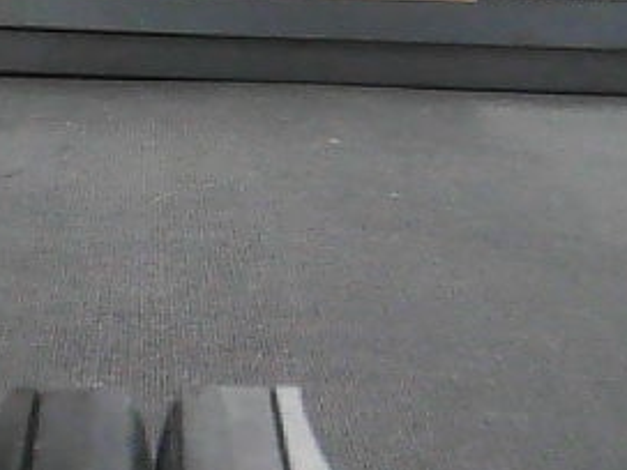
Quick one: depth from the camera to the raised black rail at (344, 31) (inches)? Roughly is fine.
37
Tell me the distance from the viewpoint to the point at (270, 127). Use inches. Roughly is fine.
33
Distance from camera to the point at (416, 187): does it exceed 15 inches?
Yes
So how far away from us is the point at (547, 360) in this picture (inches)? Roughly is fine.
21
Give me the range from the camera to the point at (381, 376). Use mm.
505
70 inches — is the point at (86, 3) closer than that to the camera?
Yes
